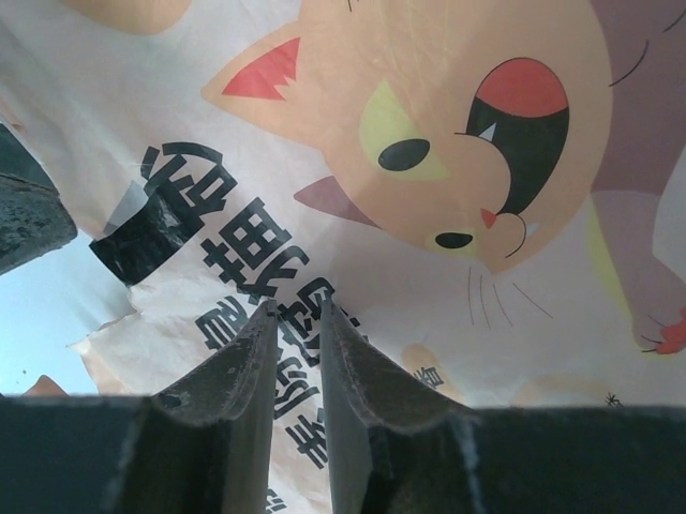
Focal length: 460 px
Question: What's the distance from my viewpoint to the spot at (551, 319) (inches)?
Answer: It's 4.6 inches away.

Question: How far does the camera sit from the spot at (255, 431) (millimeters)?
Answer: It's roughly 74 millimeters from the lens.

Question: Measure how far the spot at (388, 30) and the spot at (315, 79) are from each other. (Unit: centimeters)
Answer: I'd say 2.1 centimeters.

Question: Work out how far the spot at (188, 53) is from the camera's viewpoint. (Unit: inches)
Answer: The depth is 4.8 inches.

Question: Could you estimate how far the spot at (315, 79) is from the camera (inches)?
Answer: The depth is 4.4 inches.

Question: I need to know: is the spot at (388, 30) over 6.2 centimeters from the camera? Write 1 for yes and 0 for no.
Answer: 1

